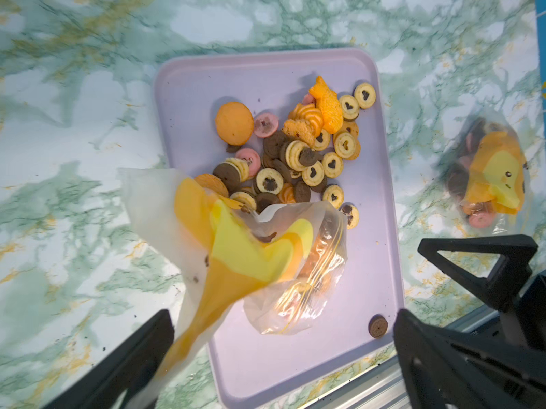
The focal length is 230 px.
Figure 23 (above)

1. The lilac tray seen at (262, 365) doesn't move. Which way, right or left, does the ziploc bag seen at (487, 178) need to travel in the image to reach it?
left
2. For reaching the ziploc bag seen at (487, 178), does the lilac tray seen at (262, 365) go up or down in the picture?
up
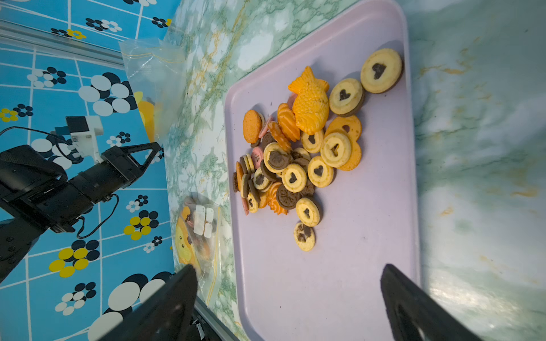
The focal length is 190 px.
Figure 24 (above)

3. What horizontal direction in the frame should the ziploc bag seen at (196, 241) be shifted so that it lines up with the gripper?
right
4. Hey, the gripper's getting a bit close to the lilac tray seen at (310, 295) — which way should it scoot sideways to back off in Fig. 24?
left
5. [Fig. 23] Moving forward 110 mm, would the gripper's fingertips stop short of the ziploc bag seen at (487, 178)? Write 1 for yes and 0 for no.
1
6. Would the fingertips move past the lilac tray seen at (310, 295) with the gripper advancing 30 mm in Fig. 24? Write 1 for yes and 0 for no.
0
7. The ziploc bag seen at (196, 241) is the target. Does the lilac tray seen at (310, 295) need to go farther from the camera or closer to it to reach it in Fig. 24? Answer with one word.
farther
